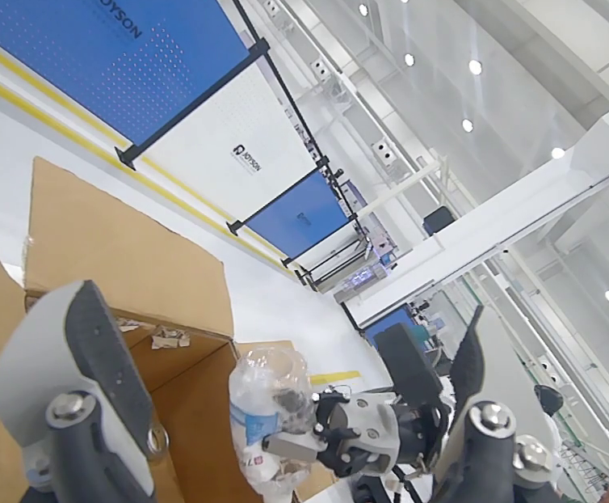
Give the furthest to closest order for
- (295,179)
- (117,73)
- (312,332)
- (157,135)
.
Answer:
(312,332), (295,179), (157,135), (117,73)

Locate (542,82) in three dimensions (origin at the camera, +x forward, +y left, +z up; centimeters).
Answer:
(593.5, -349.5, 248.0)

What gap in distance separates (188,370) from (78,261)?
0.884 ft

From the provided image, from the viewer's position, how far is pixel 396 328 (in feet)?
1.07

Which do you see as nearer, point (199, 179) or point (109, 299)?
point (109, 299)

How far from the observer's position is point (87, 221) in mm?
354

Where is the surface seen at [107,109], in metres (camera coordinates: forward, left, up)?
(2.281, 1.161, 0.835)

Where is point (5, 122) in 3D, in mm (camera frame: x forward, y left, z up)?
(1671, 1329, 578)

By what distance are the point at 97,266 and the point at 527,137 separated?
7219mm

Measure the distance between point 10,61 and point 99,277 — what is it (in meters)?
2.22

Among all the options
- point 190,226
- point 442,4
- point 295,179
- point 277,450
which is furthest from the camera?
point 442,4

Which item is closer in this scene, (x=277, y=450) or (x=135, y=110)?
(x=277, y=450)

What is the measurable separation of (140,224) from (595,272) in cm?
776.5

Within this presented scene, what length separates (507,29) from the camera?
5.94 m

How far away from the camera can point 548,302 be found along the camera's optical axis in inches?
276.47

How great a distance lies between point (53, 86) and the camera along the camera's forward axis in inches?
82.55

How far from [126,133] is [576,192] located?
5452mm

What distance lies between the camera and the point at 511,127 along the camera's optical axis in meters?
6.38

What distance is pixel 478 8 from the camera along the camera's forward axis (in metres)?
6.03

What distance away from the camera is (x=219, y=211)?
142.68 inches

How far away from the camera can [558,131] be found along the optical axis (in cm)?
584.8

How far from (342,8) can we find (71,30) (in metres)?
7.29

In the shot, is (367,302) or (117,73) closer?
(117,73)
